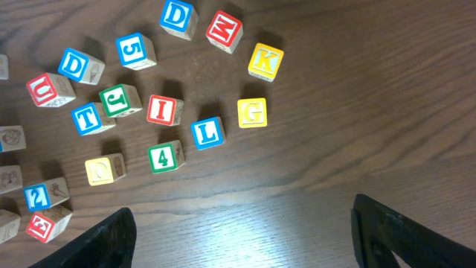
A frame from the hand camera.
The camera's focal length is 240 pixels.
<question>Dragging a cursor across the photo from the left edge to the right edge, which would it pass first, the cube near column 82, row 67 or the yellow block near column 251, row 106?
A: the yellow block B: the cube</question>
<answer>B</answer>
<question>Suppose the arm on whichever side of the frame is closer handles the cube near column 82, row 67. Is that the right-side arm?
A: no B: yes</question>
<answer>A</answer>
